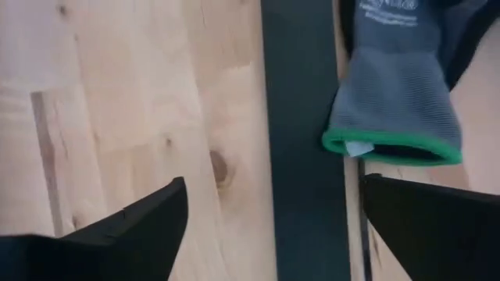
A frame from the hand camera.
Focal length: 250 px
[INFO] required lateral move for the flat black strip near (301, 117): right
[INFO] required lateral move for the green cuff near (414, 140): right
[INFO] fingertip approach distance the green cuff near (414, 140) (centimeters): 3.6
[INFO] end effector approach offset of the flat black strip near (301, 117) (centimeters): 8.1
